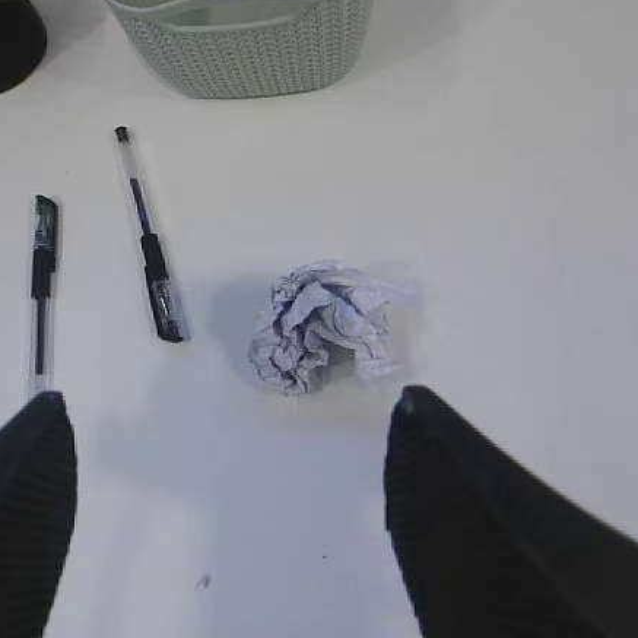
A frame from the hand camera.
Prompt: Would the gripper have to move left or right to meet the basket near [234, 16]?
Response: right

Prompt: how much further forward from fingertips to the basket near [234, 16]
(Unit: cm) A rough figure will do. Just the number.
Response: 28

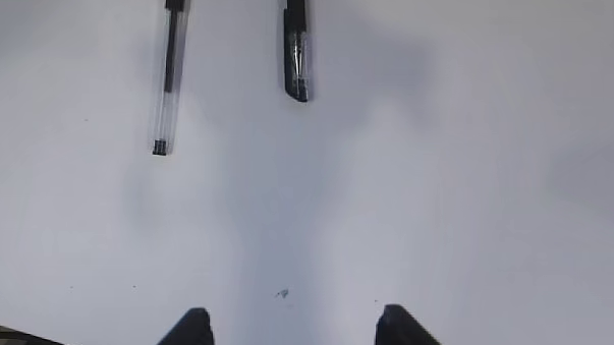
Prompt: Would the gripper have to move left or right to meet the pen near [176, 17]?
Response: left

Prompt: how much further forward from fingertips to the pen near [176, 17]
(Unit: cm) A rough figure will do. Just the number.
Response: 21

